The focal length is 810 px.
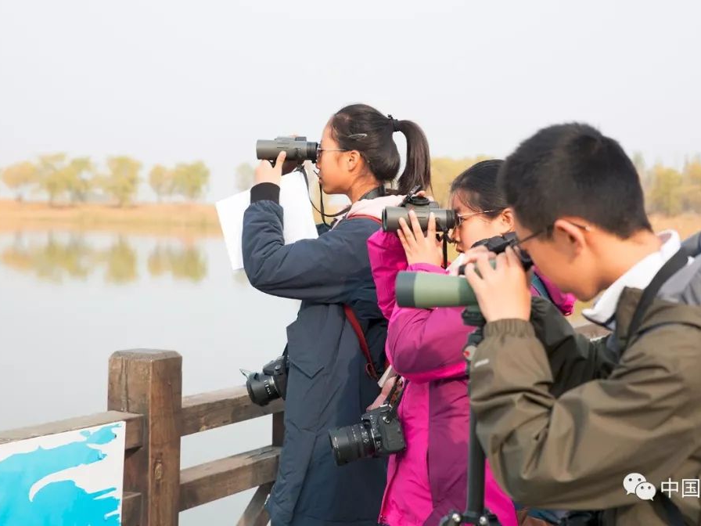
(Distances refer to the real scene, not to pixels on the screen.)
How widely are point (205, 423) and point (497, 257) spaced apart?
54.0 inches

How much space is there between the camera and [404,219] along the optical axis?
170cm

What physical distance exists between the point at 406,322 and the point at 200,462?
1109 mm

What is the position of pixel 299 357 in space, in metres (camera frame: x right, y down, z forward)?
(-0.13, 0.24, 2.08)

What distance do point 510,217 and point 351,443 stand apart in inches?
24.1

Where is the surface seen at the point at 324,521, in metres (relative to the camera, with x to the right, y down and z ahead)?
(-0.07, 0.64, 2.02)

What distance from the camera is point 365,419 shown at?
177 centimetres

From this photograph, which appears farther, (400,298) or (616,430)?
(400,298)

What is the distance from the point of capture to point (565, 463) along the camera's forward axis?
1.03m

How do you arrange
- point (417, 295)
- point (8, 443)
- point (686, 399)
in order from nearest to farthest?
1. point (686, 399)
2. point (417, 295)
3. point (8, 443)

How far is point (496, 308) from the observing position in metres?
1.15

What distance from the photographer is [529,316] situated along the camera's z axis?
3.82 ft

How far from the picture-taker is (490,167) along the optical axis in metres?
1.85

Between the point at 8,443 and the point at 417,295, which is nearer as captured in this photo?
the point at 417,295

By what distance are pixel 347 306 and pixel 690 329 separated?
115cm

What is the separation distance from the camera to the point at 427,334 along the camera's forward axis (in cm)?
154

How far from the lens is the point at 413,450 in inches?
66.0

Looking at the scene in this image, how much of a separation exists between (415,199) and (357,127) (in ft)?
1.67

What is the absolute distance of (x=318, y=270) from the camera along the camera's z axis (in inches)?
79.2

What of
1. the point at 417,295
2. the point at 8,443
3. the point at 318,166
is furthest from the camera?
the point at 318,166

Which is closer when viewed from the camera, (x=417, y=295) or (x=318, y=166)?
(x=417, y=295)

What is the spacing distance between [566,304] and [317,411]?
0.67 meters

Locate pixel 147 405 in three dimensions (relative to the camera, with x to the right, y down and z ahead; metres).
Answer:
(-0.53, 0.37, 2.12)
